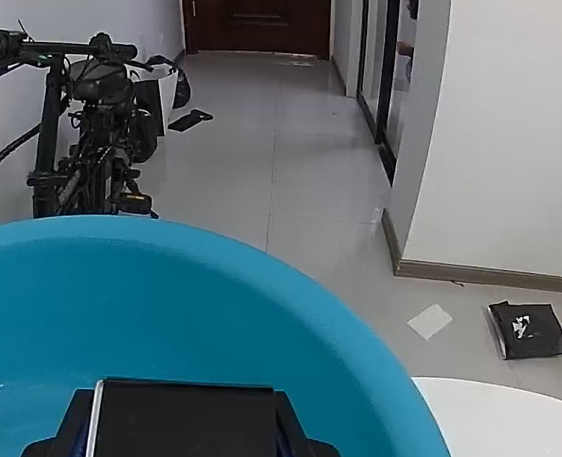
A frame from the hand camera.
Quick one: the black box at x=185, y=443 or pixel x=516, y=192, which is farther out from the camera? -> pixel x=516, y=192
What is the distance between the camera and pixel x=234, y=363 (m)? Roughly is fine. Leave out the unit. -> 0.2
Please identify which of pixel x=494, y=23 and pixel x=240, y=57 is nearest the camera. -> pixel x=494, y=23
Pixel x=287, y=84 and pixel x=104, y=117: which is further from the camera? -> pixel x=287, y=84
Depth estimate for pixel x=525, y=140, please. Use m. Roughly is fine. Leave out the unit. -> 1.2
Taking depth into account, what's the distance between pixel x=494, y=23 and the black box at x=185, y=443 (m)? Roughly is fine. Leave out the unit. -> 1.3
